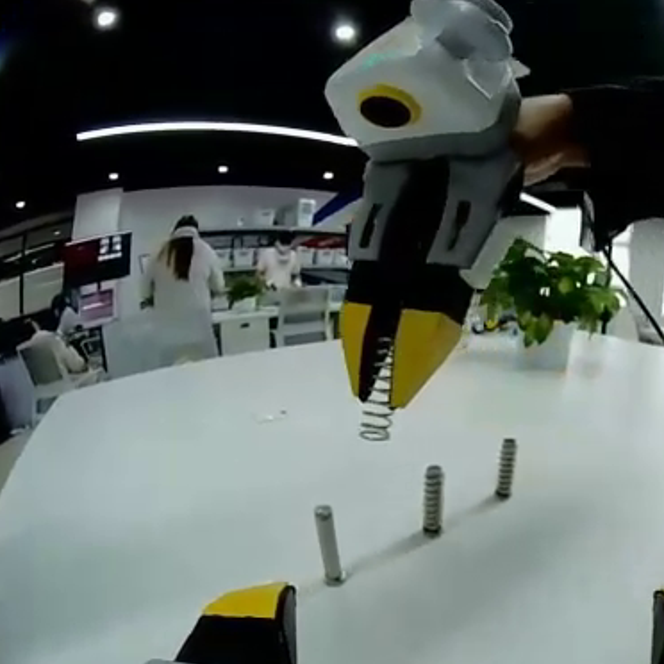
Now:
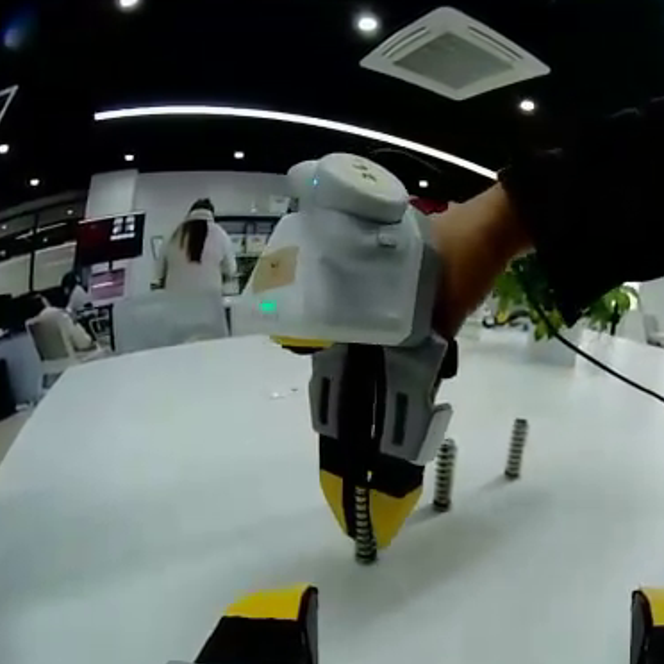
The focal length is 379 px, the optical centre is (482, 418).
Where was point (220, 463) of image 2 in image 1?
[216, 492]
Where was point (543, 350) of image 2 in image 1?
[533, 356]
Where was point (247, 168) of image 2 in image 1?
[231, 182]
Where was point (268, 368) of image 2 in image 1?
[260, 387]
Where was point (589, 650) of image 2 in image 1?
out of view
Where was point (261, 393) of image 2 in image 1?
[253, 416]
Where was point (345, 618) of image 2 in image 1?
[347, 648]
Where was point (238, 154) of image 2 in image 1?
[221, 168]
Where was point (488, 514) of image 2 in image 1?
[481, 534]
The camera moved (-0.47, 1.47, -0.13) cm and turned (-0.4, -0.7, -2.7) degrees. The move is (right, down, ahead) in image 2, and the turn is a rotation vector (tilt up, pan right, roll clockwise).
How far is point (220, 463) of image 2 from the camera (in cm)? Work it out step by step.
Same point in image 1: (216, 492)
Lens distortion: too large to triangulate
Estimated depth ≈ 30.5 cm
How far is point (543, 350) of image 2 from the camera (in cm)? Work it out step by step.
Same point in image 1: (533, 356)
Lens distortion: small
With the camera's turn undone = (533, 356) rotated by (0.4, 0.7, 2.7) degrees = (541, 356)
Disparity in y = 356 − 350 = 6 px, too small to triangulate
Estimated depth ≈ 92.9 cm
